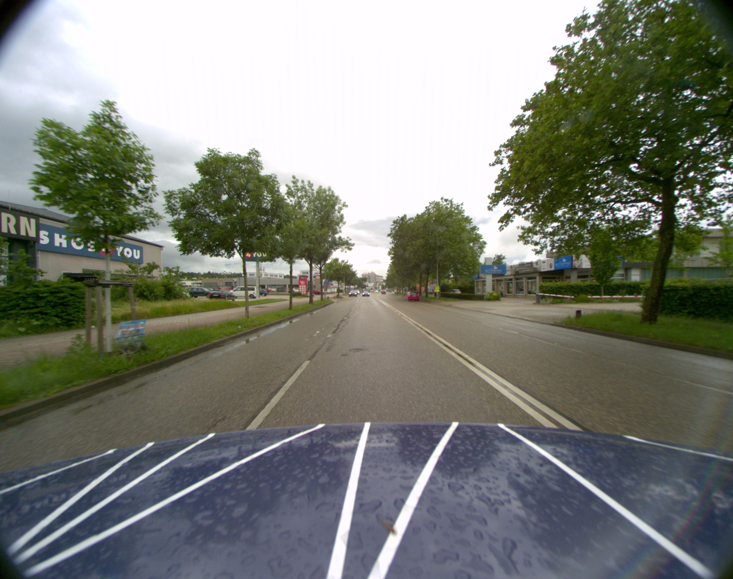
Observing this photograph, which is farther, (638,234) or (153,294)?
(153,294)

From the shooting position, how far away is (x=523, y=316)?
53.4 ft

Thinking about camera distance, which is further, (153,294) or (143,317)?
(153,294)

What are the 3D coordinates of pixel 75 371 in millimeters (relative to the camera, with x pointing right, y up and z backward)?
(-5162, -1448, -4624)

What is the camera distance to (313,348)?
766 centimetres

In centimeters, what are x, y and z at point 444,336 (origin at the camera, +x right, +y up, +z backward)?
(271, -164, -898)

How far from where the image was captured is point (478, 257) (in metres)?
35.9

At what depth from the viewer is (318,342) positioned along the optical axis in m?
8.70

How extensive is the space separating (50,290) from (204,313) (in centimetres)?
847

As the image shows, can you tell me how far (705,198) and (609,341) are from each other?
26.2ft

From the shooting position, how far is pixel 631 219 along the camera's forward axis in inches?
445

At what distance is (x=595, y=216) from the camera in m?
11.7

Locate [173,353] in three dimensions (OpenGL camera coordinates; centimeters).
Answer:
(-486, -162, -655)

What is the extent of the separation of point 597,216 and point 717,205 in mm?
3701

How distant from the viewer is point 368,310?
2066cm

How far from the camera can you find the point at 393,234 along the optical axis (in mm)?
41618

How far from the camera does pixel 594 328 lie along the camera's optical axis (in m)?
10.2

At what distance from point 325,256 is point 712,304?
28.6 m

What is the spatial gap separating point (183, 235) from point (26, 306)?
5417 millimetres

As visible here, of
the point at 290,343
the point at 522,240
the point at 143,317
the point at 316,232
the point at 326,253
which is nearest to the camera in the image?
the point at 290,343

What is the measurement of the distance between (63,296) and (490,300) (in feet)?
120

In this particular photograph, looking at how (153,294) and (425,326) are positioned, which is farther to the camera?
(153,294)

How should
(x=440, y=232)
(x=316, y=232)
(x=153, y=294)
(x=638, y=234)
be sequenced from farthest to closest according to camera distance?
(x=440, y=232) > (x=153, y=294) > (x=316, y=232) > (x=638, y=234)
